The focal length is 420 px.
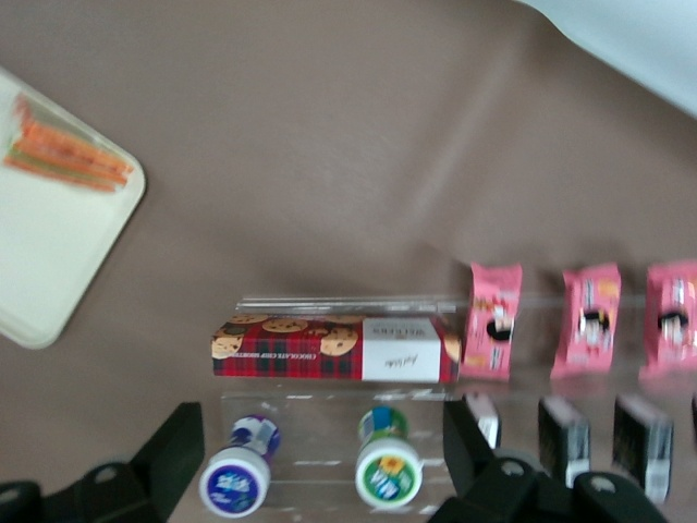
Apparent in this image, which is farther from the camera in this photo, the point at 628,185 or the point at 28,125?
the point at 628,185

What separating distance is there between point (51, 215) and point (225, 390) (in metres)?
0.299

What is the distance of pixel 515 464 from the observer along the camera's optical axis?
95mm

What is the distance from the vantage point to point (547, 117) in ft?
1.589

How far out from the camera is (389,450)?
0.345 metres

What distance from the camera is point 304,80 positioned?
48.4cm

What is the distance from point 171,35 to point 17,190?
10.30 inches

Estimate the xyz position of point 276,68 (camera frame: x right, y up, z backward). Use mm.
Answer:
(-89, 225, -483)

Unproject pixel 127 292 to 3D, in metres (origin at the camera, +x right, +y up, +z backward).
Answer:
(-0.276, -0.037, -0.511)

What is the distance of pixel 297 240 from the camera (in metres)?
0.501

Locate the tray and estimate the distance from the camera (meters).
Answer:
[49, 245], 0.504 meters

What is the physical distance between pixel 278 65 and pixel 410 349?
1.150ft

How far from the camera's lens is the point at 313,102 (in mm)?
487

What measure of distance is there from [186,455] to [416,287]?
398 millimetres

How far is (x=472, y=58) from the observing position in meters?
0.479

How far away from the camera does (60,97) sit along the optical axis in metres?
0.490

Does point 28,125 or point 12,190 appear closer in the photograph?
point 28,125

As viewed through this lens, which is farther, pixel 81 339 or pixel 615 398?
pixel 81 339
